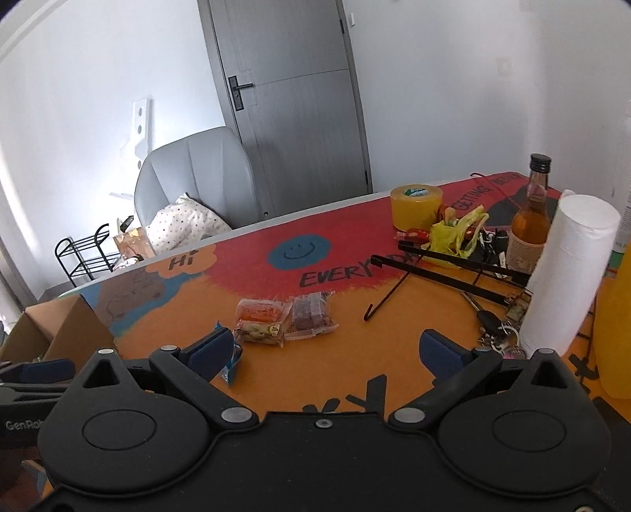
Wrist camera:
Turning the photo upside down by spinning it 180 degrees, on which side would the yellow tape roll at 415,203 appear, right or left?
Left.
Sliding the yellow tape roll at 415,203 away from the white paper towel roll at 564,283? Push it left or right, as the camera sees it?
Left.
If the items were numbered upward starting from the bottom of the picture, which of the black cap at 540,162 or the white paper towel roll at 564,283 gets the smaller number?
The white paper towel roll.
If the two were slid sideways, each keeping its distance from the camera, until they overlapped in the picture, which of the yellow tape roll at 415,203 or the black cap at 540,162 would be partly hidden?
The yellow tape roll.
